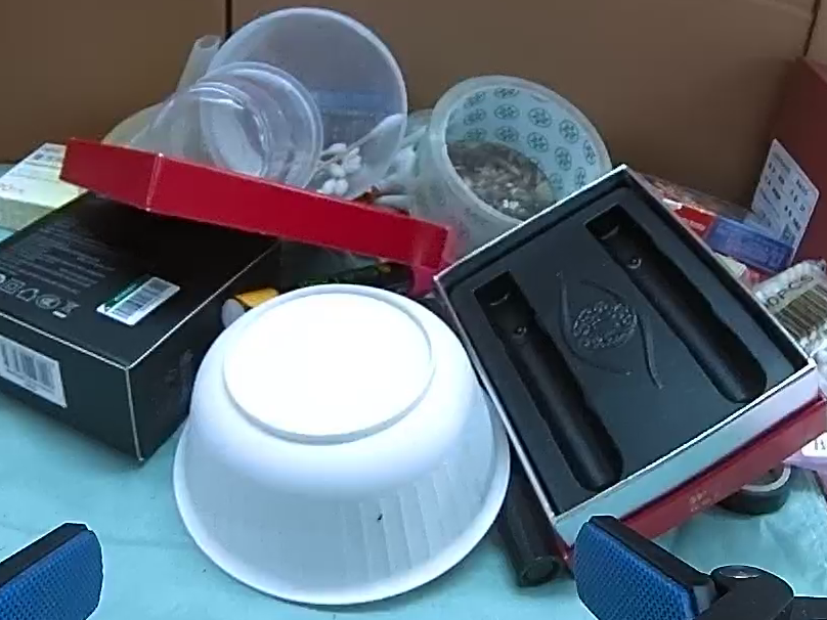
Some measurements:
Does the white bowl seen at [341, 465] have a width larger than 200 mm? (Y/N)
N
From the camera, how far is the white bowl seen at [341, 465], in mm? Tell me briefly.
222 mm, roughly.
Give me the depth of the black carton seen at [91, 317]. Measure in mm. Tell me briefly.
Maybe 251 mm.
